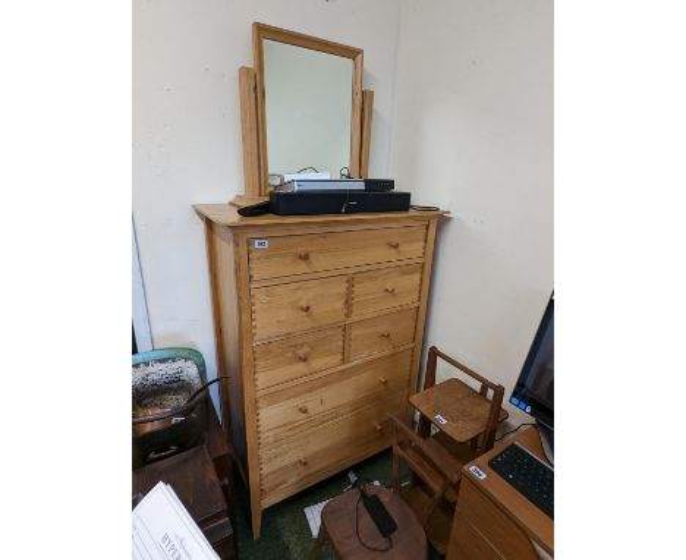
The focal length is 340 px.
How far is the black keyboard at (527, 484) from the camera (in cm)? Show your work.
Edges: (488, 461), (554, 514)
Actual size ≈ 21.3 cm
Apparent size = √((554 − 488)² + (514 − 461)²) = 85 px
Distance from the camera = focal length × actual size / apparent size = 340 × 21.3 / 85 = 85.2 cm
